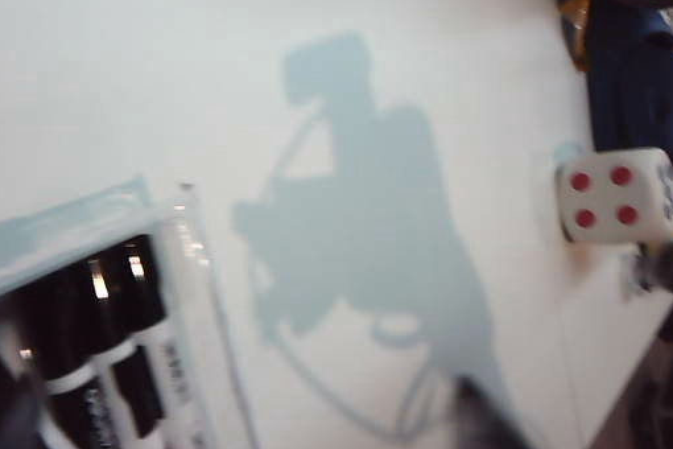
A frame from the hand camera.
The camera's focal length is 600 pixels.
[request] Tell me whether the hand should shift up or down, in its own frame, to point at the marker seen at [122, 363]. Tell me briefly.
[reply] Move down.
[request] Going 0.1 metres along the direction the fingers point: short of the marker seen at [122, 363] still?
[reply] no
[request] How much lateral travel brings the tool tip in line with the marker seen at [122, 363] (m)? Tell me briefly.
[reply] I'd say 0.050 metres to the left.
